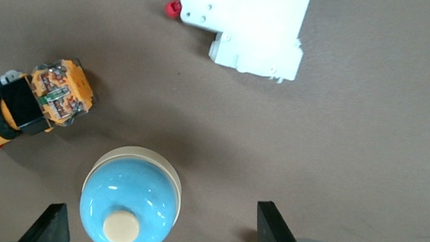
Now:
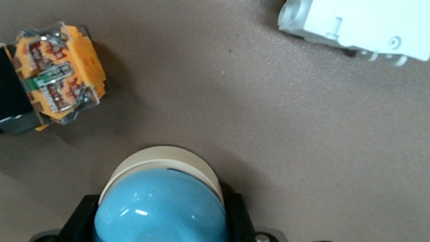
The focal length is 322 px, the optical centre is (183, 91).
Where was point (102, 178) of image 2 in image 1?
[92, 165]
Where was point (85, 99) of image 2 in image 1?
[78, 109]
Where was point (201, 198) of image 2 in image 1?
[159, 174]
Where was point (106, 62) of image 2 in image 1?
[93, 83]
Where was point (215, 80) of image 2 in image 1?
[169, 93]
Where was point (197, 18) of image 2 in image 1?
[155, 51]
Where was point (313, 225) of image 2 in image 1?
[244, 196]
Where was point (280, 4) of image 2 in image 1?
[211, 41]
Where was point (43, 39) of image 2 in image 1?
[50, 71]
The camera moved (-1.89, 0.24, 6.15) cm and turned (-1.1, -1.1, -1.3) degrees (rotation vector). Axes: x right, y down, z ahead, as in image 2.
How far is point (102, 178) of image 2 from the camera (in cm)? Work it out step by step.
Same point in image 1: (92, 165)
Lens distortion: small
Without the rotation = (92, 165) rotated by (1.1, 1.1, 1.3) degrees = (97, 156)
Shift in y = 156 - 178 = -22 px
Pixels from centre = 156 - 91 = 65 px
Depth = (focal length * move down - pixels from centre * move ahead) / shift = (322 * 0.24 - 65 * 6.15) / (-22) = (77.28 - 399.75) / (-22) = -322.47 / (-22) = 14.7 cm
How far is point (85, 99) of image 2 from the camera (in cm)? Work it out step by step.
Same point in image 1: (78, 109)
Lens distortion: small
Without the rotation = (78, 109) rotated by (1.1, 1.1, 1.3) degrees = (85, 100)
Shift in y = 100 - 99 = 1 px, too small to triangulate
Estimated depth ~ 11.9 cm
